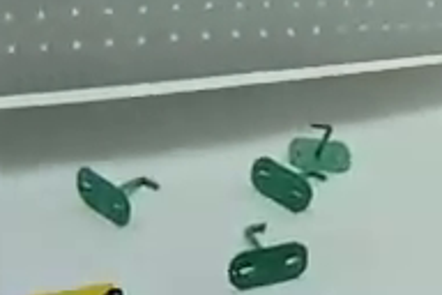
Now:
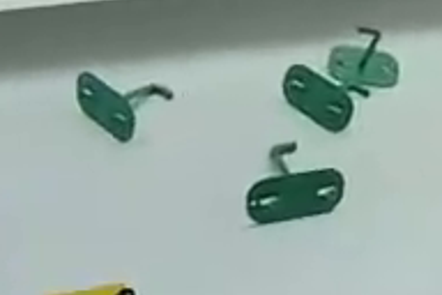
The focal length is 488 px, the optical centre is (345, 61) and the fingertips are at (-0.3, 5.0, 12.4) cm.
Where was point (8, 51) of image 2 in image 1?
[8, 147]
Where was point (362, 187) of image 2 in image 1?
[327, 259]
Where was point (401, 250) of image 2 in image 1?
out of view
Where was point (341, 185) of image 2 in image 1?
[305, 255]
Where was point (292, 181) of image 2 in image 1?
[265, 254]
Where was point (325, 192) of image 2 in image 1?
[292, 262]
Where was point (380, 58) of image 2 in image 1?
[334, 147]
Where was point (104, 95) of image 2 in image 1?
[102, 187]
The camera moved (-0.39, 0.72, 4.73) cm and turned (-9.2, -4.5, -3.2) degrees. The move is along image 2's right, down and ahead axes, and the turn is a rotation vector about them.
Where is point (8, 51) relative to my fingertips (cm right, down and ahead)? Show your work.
Same point in image 1: (8, 147)
Lens distortion: too large to triangulate
Estimated depth ≈ 24.7 cm
Right of the camera ≈ -20.7 cm
Down from the camera ≈ -0.6 cm
Offset = (right, down, depth) − fingertips = (-20.7, -0.6, 24.7) − (-0.3, 5.0, 12.4) = (-20.4, -5.6, 12.3) cm
Between the fingers? no
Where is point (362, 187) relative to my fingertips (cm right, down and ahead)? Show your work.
Same point in image 1: (327, 259)
Lens distortion: too large to triangulate
Estimated depth ≈ 23.3 cm
Right of the camera ≈ 0.8 cm
Down from the camera ≈ 6.2 cm
Offset = (right, down, depth) − fingertips = (0.8, 6.2, 23.3) − (-0.3, 5.0, 12.4) = (1.1, 1.2, 10.9) cm
Between the fingers? no
